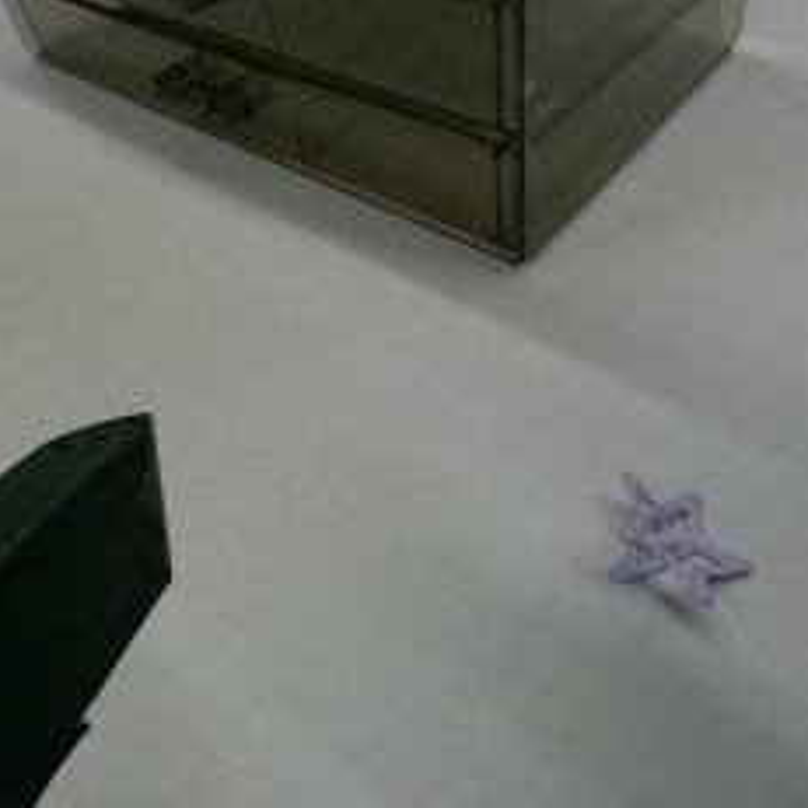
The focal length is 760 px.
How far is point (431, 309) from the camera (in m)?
0.19
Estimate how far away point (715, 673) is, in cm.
13.0
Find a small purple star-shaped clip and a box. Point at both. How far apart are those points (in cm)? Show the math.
Small purple star-shaped clip: at (683, 554), depth: about 14.4 cm
Box: at (456, 89), depth: about 17.3 cm
Gap across the image: about 10.9 cm
Depth gap = 17.3 - 14.4 = 2.9 cm
Distance = sqrt(gap across the image^2 + depth gap^2) = sqrt(10.9^2 + 2.9^2) = 11.3 cm
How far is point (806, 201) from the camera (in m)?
0.21
